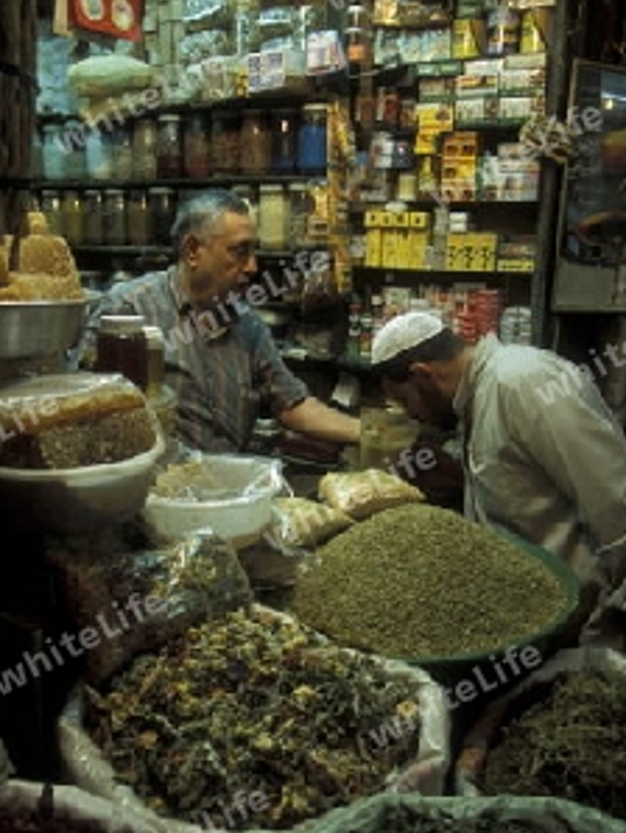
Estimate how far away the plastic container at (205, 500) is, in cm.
166.3
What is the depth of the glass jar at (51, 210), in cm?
527.0
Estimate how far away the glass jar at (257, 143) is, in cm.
441.8
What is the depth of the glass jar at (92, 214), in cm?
506.6
